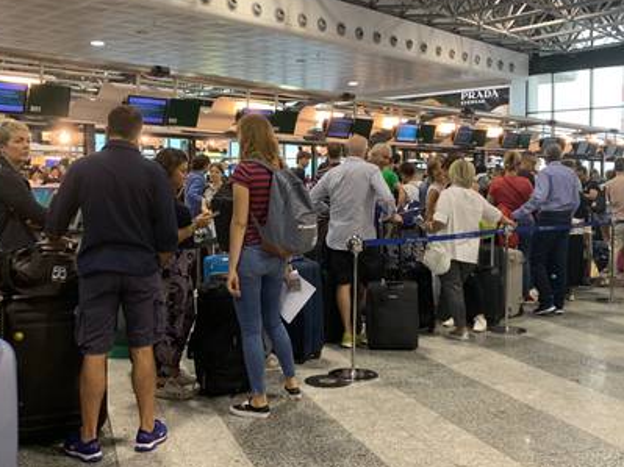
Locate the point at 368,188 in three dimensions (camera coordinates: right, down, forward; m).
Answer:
(0.42, -0.34, 5.22)

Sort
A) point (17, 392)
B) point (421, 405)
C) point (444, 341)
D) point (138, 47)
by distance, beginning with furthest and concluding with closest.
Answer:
point (138, 47) > point (444, 341) > point (421, 405) > point (17, 392)

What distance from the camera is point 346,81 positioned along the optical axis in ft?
67.6

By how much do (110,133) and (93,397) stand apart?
119 centimetres

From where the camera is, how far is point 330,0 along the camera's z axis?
15.2m

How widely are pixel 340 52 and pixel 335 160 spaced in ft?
34.9

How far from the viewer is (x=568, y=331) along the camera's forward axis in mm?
6156

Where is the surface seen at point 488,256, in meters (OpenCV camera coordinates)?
(1.65, 0.22, 6.61)

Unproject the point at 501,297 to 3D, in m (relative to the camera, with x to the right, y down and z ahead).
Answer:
(1.68, 0.57, 6.30)

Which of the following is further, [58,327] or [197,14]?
[197,14]

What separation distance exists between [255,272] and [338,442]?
0.93m

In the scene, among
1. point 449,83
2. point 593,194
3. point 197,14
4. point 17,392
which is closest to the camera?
point 17,392

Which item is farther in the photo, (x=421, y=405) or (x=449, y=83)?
(x=449, y=83)

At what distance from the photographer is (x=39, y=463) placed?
10.4ft

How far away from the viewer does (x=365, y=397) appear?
419 centimetres

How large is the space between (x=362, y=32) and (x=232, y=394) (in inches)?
519

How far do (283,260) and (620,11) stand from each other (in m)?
17.8

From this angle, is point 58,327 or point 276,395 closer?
point 58,327

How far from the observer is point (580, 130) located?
1827cm

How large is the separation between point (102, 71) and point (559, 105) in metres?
19.3

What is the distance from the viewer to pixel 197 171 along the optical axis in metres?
7.99

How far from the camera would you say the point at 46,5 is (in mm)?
11708

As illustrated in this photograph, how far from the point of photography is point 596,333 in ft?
20.0
